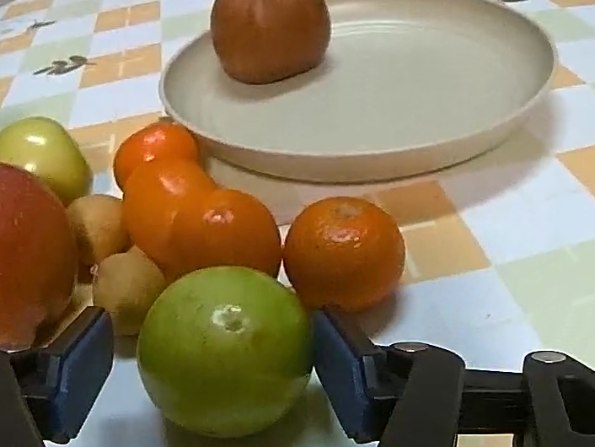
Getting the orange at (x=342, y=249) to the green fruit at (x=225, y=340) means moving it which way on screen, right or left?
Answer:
left
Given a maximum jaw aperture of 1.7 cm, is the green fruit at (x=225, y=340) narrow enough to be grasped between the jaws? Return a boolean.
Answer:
False
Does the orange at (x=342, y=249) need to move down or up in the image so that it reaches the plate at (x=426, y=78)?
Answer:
up
